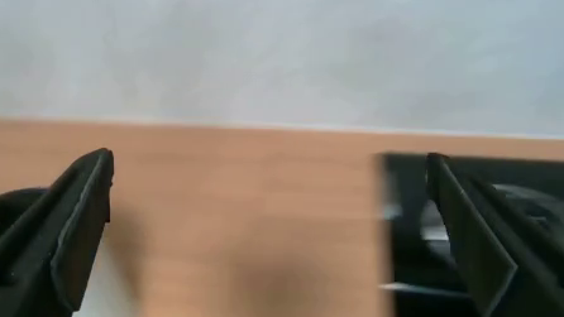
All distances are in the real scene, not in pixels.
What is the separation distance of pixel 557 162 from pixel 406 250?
0.364 metres

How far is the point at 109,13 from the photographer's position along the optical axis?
0.752 meters

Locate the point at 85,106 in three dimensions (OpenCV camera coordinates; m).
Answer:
(-0.447, -0.118, 0.900)

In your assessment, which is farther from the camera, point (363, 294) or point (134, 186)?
point (134, 186)

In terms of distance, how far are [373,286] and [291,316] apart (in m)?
0.120

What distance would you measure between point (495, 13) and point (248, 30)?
399 mm

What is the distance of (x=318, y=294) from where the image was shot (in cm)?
55.0

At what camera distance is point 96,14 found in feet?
2.480

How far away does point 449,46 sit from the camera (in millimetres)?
733

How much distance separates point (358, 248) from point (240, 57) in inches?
16.12

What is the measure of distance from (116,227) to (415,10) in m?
0.600

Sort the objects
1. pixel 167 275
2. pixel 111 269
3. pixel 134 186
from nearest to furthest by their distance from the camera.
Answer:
1. pixel 111 269
2. pixel 167 275
3. pixel 134 186

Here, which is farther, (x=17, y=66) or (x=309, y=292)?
(x=17, y=66)

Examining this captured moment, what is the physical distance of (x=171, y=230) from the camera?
25.16 inches

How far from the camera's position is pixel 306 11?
28.20 inches

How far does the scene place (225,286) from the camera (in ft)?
1.833

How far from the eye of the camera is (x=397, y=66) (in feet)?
2.510

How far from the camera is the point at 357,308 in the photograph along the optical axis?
1.749ft

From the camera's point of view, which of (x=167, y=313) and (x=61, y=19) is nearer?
(x=167, y=313)

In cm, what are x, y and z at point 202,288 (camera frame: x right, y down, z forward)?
(-11.0, 17.9, 55.4)

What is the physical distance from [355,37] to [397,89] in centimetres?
13.0

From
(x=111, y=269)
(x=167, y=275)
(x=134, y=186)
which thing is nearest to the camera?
(x=111, y=269)

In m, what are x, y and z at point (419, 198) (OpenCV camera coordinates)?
(0.219, 0.066, 0.692)
